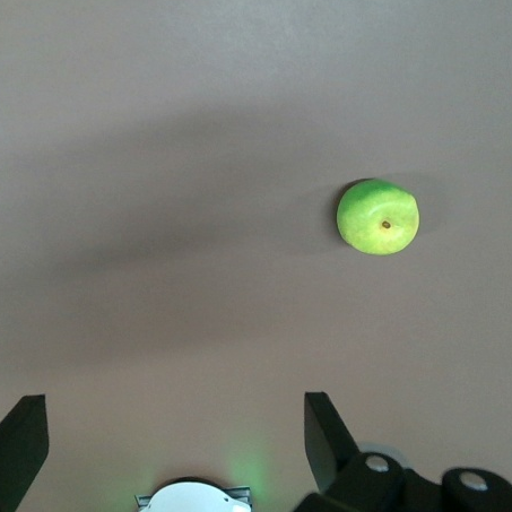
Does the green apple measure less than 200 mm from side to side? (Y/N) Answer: Y.
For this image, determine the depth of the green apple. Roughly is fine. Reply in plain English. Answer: About 445 mm.
